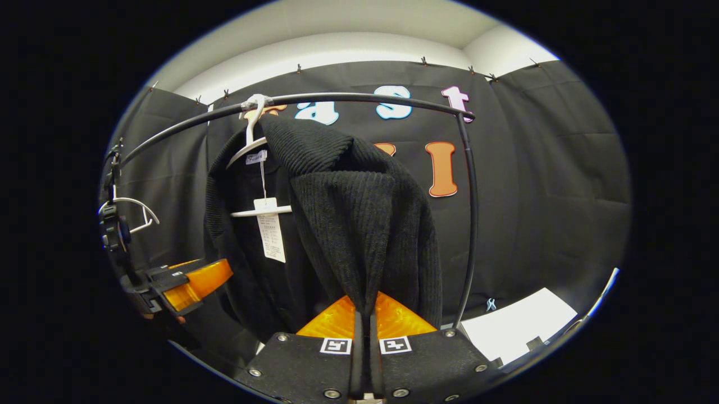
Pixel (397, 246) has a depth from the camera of 13 centimeters.
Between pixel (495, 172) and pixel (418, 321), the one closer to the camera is pixel (418, 321).
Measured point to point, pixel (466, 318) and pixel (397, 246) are 155 centimeters apart.
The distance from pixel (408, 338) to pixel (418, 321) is 2 centimeters.
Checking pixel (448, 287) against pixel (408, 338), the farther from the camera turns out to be pixel (448, 287).
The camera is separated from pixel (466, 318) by 97 centimeters.
